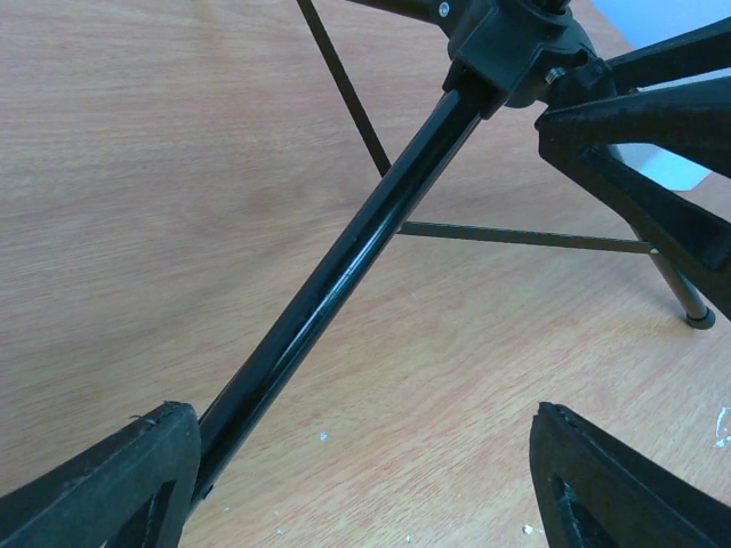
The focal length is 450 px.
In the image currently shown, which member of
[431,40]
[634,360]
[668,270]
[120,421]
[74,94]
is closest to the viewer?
[120,421]

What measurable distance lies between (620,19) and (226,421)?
0.816 metres

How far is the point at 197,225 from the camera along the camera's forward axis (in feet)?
0.807

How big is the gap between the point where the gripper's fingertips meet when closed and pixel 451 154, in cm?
8.7

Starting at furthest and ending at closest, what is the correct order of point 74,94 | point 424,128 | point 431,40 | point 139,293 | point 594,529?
1. point 431,40
2. point 74,94
3. point 139,293
4. point 424,128
5. point 594,529

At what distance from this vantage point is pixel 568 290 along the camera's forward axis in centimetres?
33.0

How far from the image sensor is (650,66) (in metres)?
0.136

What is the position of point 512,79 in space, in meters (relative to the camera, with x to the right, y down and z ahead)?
(0.044, -0.056, 0.131)

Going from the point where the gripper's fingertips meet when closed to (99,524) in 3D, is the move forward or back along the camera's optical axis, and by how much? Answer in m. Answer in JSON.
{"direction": "back", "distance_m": 0.034}

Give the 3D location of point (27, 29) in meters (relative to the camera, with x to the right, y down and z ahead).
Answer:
(-0.202, -0.146, 0.269)

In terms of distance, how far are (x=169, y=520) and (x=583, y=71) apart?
0.520 feet

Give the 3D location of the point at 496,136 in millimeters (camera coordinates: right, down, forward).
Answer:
(119, -119, 394)

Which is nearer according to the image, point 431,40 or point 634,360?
point 634,360

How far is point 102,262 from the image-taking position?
0.218 metres

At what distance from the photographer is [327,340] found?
241 mm

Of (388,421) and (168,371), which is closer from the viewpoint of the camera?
(168,371)

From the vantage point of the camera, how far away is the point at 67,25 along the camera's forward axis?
28.1cm

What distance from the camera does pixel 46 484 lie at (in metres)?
0.062

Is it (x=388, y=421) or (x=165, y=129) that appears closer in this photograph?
(x=388, y=421)

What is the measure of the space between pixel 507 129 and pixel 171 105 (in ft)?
0.930

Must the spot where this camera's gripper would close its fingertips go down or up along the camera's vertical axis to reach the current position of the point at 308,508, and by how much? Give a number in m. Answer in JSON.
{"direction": "down", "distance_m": 0.072}

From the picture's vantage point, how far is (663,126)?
0.108 metres

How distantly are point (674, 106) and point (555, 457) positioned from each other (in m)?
0.085

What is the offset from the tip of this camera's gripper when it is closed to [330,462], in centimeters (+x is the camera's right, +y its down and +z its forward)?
(-1.5, 5.7, 11.6)

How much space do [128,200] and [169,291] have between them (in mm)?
59

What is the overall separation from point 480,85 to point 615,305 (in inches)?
10.71

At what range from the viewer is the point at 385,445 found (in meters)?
0.224
